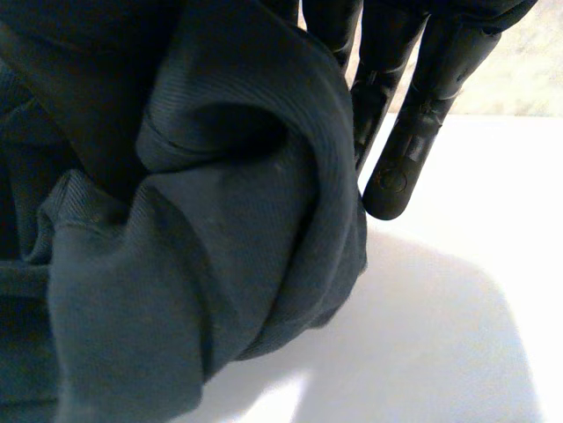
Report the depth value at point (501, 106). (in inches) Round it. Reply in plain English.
Point (501, 106) sits about 19 in away.
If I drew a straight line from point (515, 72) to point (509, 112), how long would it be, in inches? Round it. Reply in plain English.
~2 in
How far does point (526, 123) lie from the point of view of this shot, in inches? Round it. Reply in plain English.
17 in.
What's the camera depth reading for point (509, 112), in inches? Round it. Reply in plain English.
It's about 18 in away.
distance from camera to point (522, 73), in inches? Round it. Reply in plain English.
That's 18 in.
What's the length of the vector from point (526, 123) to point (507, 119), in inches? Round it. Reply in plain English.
About 1 in apart.
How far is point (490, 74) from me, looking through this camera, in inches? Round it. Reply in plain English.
Its depth is about 18 in.
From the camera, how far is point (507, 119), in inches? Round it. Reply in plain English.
Its depth is about 17 in.
